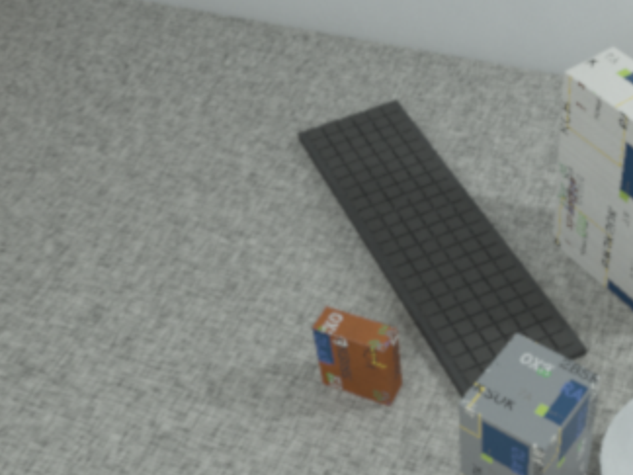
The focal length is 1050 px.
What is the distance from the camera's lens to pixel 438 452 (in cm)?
93.8

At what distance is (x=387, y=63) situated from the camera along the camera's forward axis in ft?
4.441

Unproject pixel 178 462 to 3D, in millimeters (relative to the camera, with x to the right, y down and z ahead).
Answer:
(-125, 206, 966)

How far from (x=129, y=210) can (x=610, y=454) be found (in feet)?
2.018

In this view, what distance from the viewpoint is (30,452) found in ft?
3.264

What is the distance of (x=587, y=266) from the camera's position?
106.3 centimetres

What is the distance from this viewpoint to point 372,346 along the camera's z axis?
924mm

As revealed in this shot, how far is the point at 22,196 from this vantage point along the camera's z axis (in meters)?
1.252

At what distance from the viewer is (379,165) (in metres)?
1.198

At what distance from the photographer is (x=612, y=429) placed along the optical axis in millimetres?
863

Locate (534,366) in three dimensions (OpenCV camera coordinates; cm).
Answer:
(15.8, 9.3, 75.0)

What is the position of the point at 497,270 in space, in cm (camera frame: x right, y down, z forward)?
(18.4, 3.4, 106.1)

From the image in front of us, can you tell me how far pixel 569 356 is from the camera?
0.981 metres
